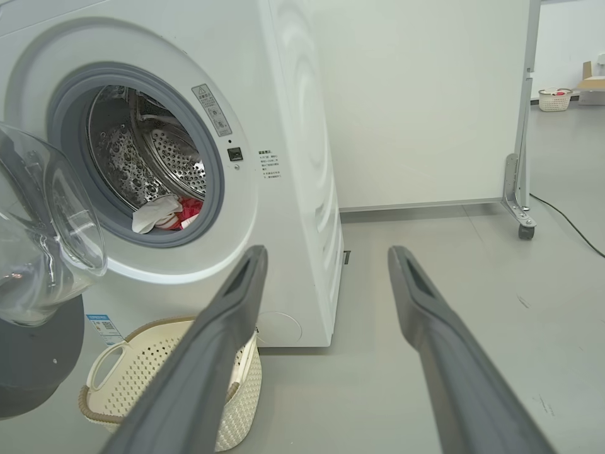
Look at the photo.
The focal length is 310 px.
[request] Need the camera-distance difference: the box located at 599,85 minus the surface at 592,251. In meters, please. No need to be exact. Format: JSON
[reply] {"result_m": 1.28}
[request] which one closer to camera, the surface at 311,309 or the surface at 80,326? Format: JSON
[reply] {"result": "surface at 80,326"}
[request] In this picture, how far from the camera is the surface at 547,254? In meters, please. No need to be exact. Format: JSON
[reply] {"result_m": 0.83}
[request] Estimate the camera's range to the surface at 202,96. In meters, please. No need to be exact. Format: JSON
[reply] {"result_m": 0.44}
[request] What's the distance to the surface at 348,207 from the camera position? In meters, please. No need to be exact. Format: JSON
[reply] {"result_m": 1.13}
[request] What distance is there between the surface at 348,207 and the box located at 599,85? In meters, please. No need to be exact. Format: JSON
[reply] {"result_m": 2.39}
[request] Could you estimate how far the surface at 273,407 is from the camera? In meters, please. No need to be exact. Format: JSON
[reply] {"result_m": 0.57}
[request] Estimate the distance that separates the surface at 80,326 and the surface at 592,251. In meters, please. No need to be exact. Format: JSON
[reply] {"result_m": 1.17}
